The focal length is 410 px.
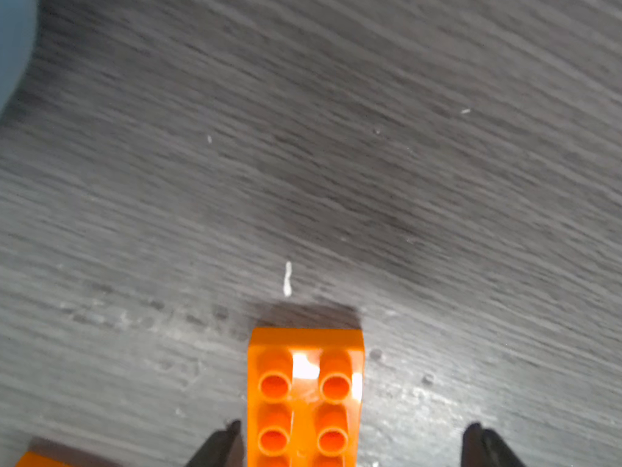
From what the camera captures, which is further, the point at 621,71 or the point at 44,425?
the point at 44,425

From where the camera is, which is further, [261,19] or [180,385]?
[180,385]

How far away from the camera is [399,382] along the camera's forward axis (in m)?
0.123

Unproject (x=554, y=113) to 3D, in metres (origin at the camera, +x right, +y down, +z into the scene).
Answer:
(0.063, -0.029, 0.100)

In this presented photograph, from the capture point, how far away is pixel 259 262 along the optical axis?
0.370ft

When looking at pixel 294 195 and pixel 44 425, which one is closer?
pixel 294 195

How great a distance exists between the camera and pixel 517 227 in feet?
0.357

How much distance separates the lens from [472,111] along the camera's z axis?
10.1cm

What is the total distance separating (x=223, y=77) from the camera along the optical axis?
0.100 meters

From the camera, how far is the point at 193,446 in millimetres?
130

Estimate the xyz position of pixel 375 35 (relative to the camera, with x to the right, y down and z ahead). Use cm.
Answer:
(1.6, -4.5, 9.6)

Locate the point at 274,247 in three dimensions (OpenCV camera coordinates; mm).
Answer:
(-9, 3, 112)

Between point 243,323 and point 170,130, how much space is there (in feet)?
0.170

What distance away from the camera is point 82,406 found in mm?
126

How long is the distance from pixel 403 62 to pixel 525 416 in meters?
0.108

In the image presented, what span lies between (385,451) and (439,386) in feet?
0.089

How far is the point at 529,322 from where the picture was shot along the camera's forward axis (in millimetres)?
117

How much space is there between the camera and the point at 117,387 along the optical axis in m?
0.124

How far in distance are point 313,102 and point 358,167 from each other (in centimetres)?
1.9

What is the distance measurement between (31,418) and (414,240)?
121 mm
